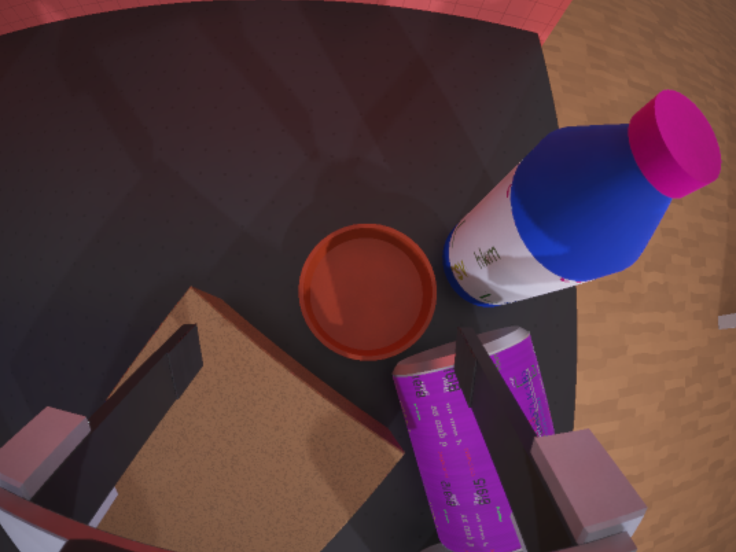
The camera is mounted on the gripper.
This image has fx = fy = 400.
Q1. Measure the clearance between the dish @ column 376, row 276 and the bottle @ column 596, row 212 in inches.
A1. ~0.4 inches

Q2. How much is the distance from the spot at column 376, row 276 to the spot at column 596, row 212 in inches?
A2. ~5.7 inches

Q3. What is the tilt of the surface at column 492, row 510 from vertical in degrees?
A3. ~67°

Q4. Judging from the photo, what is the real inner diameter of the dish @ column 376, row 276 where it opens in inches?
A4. ~2.9 inches

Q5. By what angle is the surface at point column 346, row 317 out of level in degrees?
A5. ~0°

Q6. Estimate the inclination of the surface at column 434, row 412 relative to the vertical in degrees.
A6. ~43°

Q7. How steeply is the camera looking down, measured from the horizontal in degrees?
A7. ~79°

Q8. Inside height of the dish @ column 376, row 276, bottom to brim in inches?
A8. ~0.4 inches

